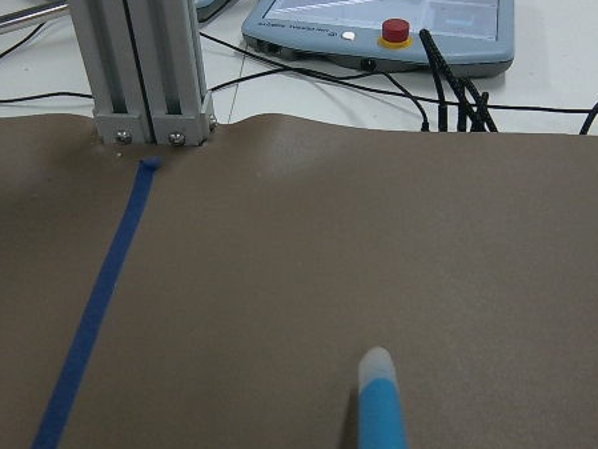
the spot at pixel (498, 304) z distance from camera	30.2 centimetres
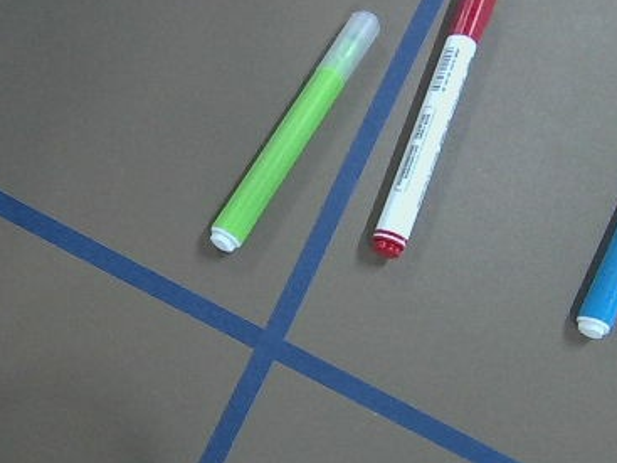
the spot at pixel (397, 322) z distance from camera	36.8 centimetres
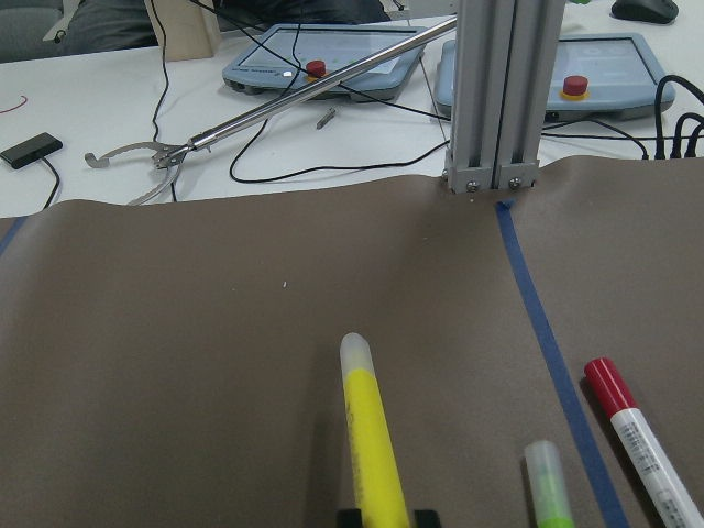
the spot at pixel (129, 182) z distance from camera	66.9 centimetres
